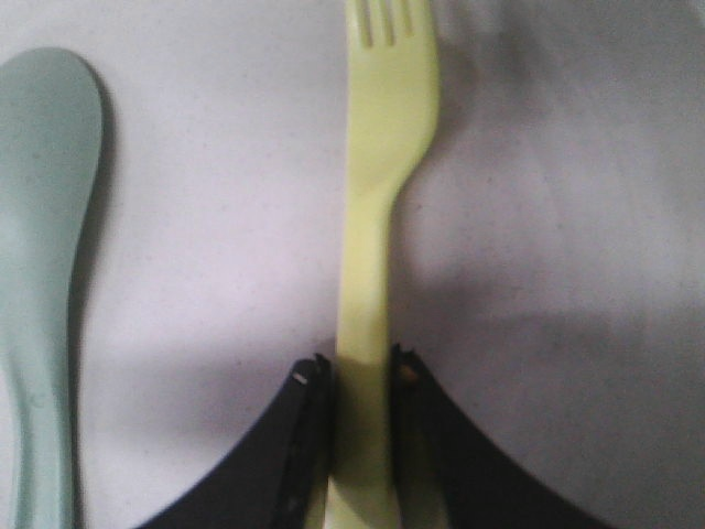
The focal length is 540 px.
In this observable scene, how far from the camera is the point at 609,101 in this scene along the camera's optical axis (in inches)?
4.31

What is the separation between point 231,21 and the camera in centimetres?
12.3

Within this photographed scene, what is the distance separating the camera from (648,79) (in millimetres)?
103

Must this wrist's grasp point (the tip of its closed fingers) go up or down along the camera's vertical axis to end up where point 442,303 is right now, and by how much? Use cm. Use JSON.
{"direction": "up", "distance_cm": 2.0}

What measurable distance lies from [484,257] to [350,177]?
0.119 feet

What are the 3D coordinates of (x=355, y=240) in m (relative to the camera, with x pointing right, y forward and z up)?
(0.001, 0.112, 0.002)

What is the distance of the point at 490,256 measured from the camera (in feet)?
0.40

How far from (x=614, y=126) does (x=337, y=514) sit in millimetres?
94

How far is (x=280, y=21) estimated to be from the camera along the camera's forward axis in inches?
4.82

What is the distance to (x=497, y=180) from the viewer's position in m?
0.12

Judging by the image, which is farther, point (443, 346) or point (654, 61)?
point (443, 346)

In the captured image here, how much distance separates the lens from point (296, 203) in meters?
0.12

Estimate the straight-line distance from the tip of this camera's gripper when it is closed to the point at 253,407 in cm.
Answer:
2.9

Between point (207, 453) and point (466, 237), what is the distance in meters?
0.08

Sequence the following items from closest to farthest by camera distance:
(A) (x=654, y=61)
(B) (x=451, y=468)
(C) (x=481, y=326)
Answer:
(B) (x=451, y=468) → (A) (x=654, y=61) → (C) (x=481, y=326)

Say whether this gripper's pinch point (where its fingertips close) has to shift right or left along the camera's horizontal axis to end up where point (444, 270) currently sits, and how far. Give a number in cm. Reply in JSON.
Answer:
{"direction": "right", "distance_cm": 1.9}

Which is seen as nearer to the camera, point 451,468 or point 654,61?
point 451,468

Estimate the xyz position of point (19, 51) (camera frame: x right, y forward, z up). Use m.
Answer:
(-0.075, 0.124, 0.045)

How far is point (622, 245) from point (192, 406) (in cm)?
10.2

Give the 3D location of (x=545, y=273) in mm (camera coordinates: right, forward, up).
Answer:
(43, 120, -5)

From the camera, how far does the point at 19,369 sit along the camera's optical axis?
12.5cm

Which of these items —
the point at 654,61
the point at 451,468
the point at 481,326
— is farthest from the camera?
the point at 481,326

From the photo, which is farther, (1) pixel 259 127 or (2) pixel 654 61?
(1) pixel 259 127

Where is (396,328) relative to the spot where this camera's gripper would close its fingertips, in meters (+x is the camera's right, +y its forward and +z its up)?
(0.008, 0.008, 0.014)

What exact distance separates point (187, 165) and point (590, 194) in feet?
0.29

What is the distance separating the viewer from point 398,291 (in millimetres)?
124
